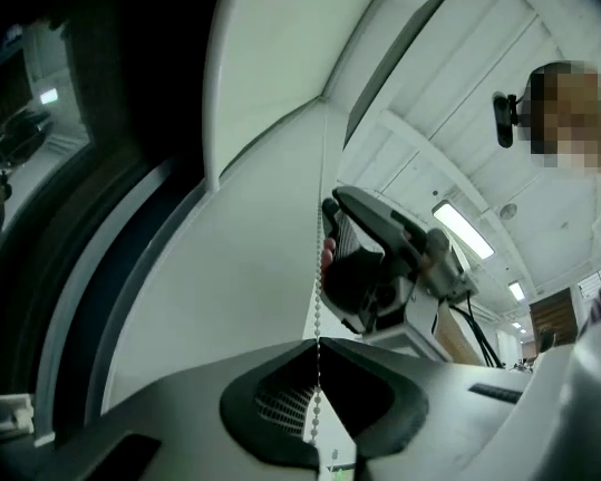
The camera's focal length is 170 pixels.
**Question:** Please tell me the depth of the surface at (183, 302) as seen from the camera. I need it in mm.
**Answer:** About 192 mm from the camera.

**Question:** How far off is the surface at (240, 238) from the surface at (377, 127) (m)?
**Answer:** Best guess: 1.584 m.

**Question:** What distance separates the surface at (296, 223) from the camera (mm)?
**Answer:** The depth is 319 mm.

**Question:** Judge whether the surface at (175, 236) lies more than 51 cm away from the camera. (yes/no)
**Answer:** No

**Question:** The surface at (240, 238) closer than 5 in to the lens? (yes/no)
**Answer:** No

